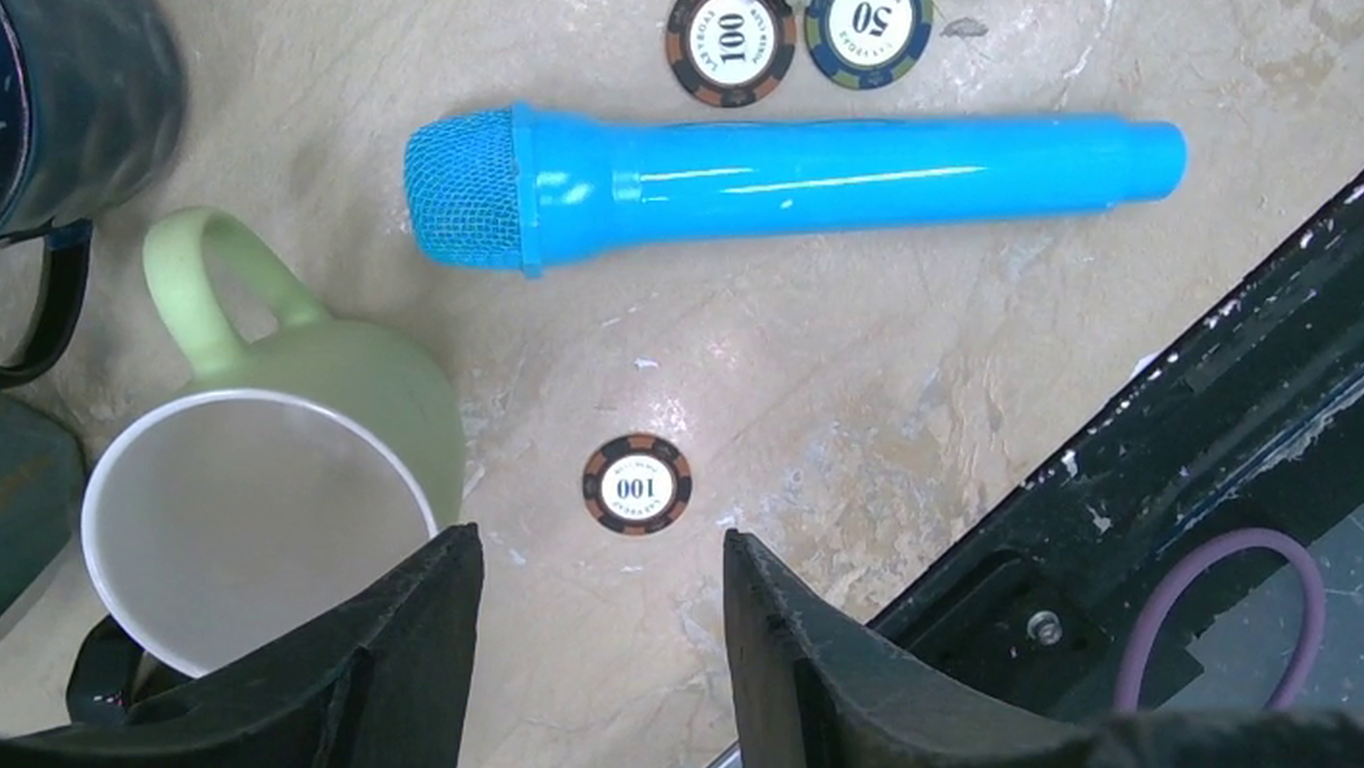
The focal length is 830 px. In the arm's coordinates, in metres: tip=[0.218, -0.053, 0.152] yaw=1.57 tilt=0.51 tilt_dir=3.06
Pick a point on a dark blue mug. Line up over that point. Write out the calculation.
Dark blue mug: pixel (12, 27)
Spot straight below the gripper: (601, 344)
Error right in the picture ≈ -0.117 m
Error up in the picture ≈ 0.089 m
Picture right, in the arm's axes = (cos(yaw), sin(yaw)) = (cos(1.57), sin(1.57)) = (0.001, 1.000)
Picture up, in the arm's axes = (-sin(yaw), cos(yaw)) = (-1.000, 0.001)
Move = error right × picture right + error up × picture up = -0.117 × (0.001, 1.000) + 0.089 × (-1.000, 0.001) = (-0.089, -0.117) m
Goal = tip + move = (0.218, -0.053) + (-0.089, -0.117) = (0.129, -0.170) m
Length of the move = √((-0.089)² + (-0.117)²) = 0.147 m
Lined up before the move (within 0.02 m)? 0.147 ≥ 0.02, so no
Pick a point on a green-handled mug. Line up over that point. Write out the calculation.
Green-handled mug: pixel (277, 482)
Spot straight below the gripper: (601, 344)
Error right in the picture ≈ -0.102 m
Error up in the picture ≈ -0.035 m
Picture right, in the arm's axes = (cos(yaw), sin(yaw)) = (cos(1.57), sin(1.57)) = (0.001, 1.000)
Picture up, in the arm's axes = (-sin(yaw), cos(yaw)) = (-1.000, 0.001)
Move = error right × picture right + error up × picture up = -0.102 × (0.001, 1.000) + (-0.035) × (-1.000, 0.001) = (0.035, -0.102) m
Goal = tip + move = (0.218, -0.053) + (0.035, -0.102) = (0.253, -0.155) m
Length of the move = √(0.035² + (-0.102)²) = 0.108 m
Lined up before the move (within 0.02 m)? 0.108 ≥ 0.02, so no
